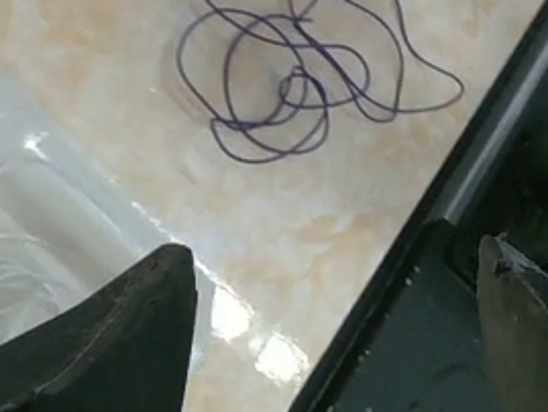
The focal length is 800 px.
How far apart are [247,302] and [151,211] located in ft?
0.228

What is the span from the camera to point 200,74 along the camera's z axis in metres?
0.427

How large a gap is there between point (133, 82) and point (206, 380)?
6.07 inches

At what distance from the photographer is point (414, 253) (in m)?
0.476

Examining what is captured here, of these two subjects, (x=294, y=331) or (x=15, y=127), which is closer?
(x=15, y=127)

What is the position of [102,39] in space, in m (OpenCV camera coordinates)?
(-0.086, -0.084, 0.405)

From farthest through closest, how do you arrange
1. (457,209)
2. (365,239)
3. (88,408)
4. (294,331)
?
(457,209) → (365,239) → (294,331) → (88,408)

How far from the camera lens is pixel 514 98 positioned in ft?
1.737

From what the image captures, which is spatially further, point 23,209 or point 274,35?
point 274,35

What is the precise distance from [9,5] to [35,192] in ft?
0.332

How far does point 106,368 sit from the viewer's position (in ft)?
0.318

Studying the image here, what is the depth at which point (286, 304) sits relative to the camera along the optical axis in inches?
16.98

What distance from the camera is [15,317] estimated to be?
36.2 centimetres

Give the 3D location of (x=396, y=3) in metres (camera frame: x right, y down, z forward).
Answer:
(0.078, -0.130, 0.499)

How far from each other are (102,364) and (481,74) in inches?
18.58

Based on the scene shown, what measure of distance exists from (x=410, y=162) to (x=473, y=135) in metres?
0.057

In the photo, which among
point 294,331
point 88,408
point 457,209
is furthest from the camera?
point 457,209

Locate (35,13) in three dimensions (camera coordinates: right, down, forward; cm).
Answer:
(-11.6, -9.4, 39.1)

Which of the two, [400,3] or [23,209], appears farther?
[400,3]

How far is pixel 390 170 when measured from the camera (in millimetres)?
477

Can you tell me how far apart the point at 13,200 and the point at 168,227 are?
7.9cm

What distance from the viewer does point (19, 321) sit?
362 mm

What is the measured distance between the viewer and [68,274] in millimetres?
374
